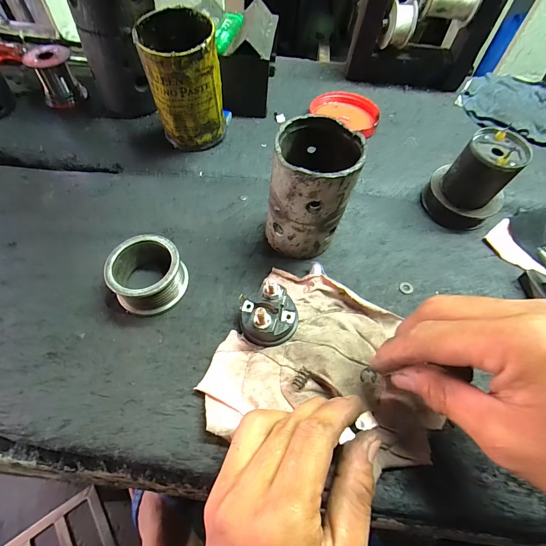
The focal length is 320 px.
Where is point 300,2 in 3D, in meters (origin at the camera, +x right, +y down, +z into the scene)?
(0.181, -1.831, 2.134)

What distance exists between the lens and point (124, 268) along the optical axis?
0.914 ft

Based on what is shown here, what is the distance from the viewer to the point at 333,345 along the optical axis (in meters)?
0.249

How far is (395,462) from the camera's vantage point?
0.705 ft

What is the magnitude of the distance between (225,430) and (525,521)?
0.195m

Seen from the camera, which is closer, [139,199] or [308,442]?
[308,442]

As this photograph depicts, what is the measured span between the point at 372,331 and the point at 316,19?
2669 mm

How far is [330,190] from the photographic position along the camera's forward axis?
8.98 inches

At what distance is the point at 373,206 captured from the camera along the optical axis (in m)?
0.352

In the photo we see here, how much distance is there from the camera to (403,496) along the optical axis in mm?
209

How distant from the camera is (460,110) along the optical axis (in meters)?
0.465

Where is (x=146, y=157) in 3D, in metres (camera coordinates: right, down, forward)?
(-0.151, -0.139, 0.372)

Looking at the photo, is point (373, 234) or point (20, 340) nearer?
point (20, 340)

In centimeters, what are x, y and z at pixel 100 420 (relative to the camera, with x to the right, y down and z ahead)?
(-12.3, 10.5, 22.4)

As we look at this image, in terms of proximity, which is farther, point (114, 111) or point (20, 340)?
point (114, 111)

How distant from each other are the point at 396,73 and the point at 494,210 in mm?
274

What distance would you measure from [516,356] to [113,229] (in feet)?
1.088

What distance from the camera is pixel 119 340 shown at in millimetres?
261

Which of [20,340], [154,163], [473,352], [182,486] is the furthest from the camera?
[154,163]

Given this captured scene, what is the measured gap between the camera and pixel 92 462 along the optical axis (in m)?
0.229

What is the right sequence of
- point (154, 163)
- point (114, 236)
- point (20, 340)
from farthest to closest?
point (154, 163) → point (114, 236) → point (20, 340)

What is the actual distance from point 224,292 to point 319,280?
3.38 inches

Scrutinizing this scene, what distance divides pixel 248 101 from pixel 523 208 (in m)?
0.346
